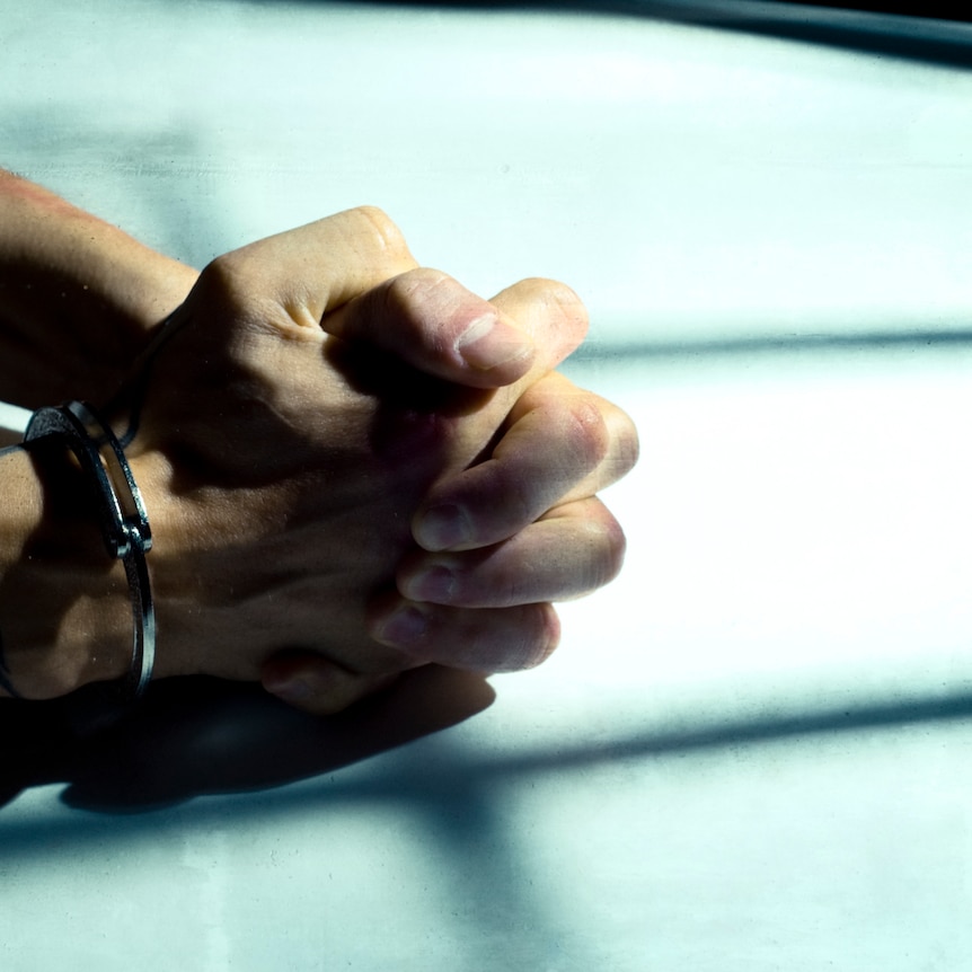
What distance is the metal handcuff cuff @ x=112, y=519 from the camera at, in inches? Approx. 15.8 in
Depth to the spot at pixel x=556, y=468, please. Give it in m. Approx. 0.416 m
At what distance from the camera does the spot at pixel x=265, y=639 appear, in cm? Approx. 43.4 cm
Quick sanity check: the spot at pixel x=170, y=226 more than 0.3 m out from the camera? Yes
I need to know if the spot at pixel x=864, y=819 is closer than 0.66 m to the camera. Yes
